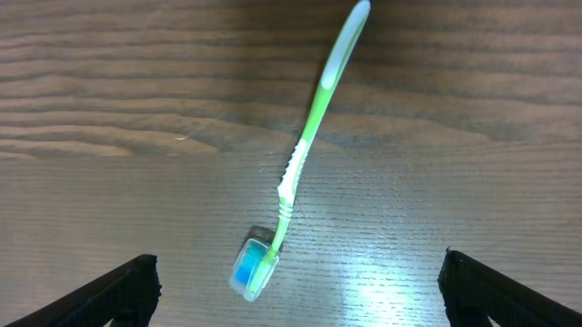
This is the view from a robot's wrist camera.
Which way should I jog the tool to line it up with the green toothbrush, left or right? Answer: left
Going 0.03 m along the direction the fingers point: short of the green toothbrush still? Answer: yes
